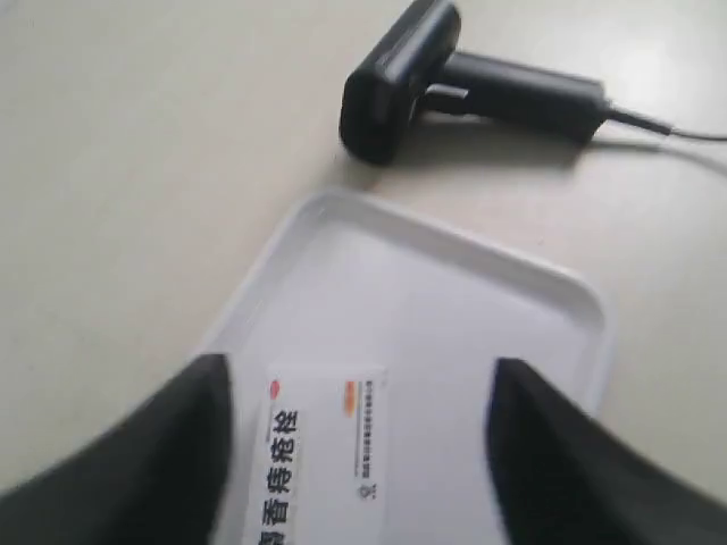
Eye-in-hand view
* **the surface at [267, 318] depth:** 12.1 inches
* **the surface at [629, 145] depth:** 14.4 inches
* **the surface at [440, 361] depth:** 11.4 inches
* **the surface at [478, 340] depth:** 11.7 inches
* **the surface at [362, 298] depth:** 12.2 inches
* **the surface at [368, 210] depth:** 13.4 inches
